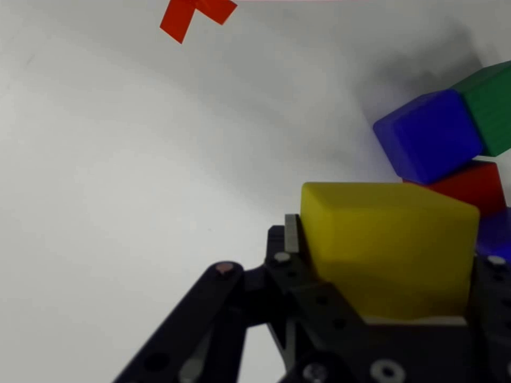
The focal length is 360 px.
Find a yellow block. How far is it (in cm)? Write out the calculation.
Location: (390, 232)
Edge pixels: (308, 245), (473, 255)
Span in pixels = sqrt((473 - 308)**2 + (255 - 245)**2) = 165 px
Real span ~ 5.4 cm
Depth = focal length * real span / span in pixels = 360 * 5.4 / 165 = 11.8 cm
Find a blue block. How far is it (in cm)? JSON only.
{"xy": [428, 137], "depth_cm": 24.1}
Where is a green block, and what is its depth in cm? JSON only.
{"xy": [501, 92], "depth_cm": 24.0}
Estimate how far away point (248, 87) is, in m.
0.275
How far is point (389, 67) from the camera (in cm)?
28.1
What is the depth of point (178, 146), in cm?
27.8
